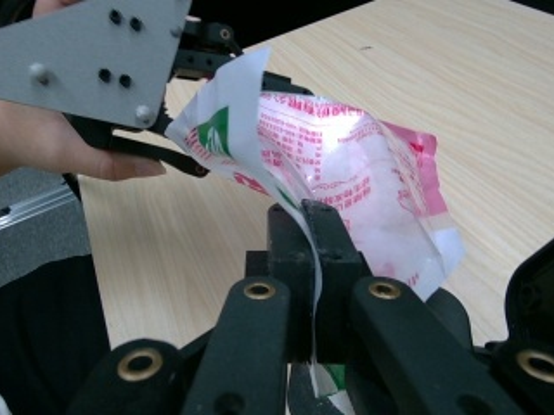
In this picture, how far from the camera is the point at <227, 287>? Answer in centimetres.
28.2
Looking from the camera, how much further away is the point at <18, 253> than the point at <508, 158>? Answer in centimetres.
82.3
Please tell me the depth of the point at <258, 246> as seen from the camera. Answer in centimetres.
30.4
